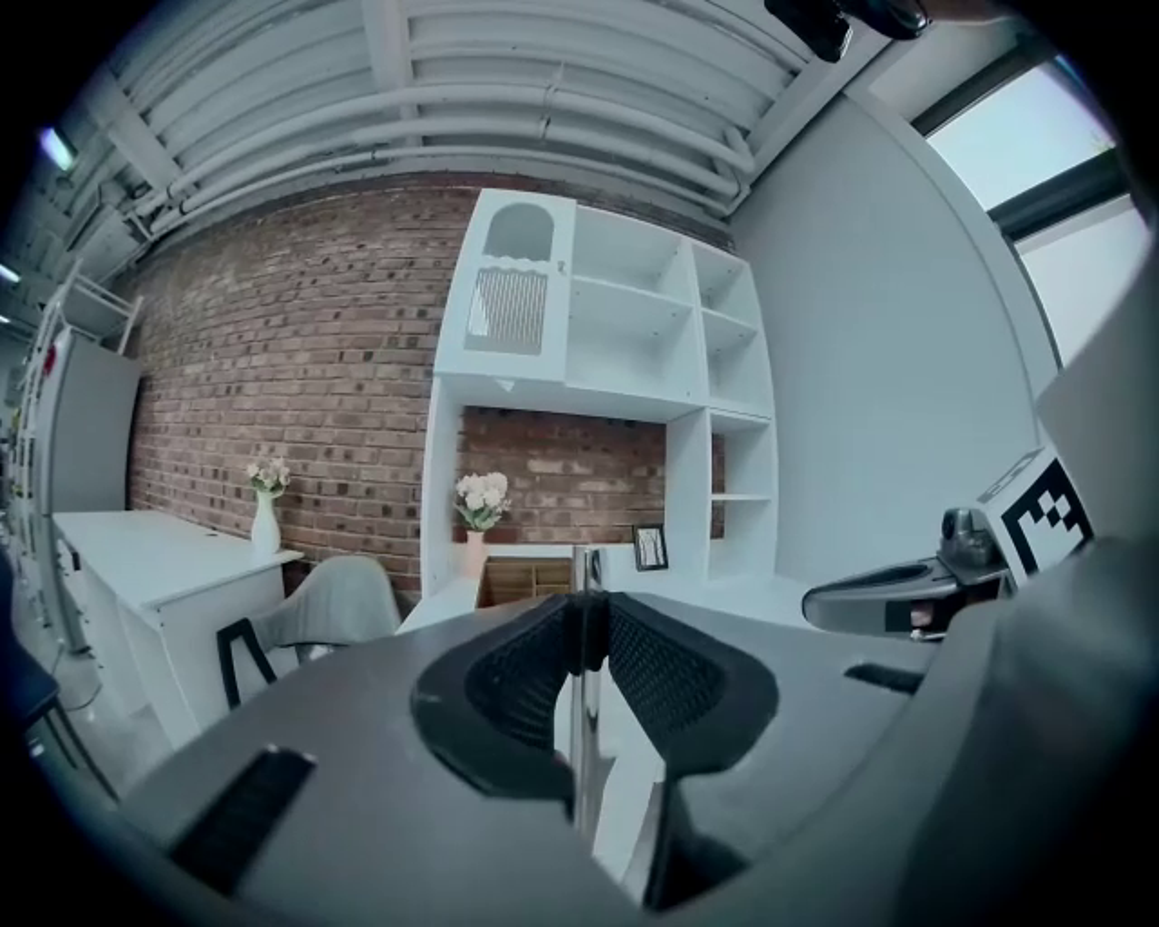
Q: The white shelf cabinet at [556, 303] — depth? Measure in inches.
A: 24.9 inches
